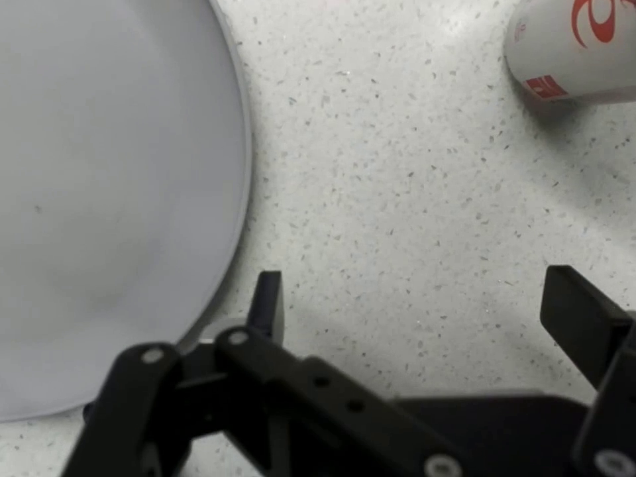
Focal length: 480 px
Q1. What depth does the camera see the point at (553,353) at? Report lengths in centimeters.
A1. 24.7 centimeters

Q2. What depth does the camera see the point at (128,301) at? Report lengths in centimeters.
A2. 23.6 centimeters

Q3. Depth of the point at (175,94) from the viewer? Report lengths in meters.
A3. 0.215 meters

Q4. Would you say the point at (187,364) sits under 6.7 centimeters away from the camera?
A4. Nope

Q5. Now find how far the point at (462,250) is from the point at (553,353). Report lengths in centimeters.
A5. 7.4 centimeters

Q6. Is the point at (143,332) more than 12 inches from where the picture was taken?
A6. Nope

